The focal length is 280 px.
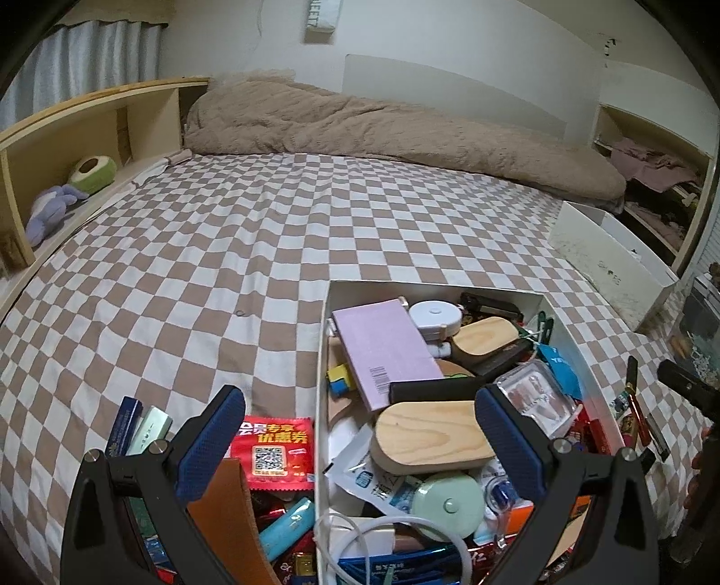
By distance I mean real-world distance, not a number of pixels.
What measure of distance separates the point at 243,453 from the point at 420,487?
0.12m

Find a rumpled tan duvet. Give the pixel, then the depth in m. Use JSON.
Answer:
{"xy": [396, 131], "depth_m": 0.792}

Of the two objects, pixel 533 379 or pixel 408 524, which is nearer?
pixel 408 524

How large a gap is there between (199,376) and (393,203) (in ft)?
1.57

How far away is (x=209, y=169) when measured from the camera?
0.61 m

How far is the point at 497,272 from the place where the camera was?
1.311ft

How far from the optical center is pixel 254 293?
310 mm

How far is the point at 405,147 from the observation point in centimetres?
79.5

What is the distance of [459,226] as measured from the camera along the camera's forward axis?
50.0 cm

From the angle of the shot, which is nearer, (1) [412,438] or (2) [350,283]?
(1) [412,438]

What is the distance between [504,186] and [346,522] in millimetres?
991

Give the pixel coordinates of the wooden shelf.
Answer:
(90,131)

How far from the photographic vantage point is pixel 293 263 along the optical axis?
367 mm

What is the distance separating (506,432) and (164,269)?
412 millimetres

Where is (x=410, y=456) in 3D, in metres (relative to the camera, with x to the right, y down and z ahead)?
(0.030, 0.083, 0.138)

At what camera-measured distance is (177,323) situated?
0.26m

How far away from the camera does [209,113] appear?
664mm

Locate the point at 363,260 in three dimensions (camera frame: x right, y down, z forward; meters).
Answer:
(0.009, -0.067, 0.385)

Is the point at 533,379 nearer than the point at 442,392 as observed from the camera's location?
No
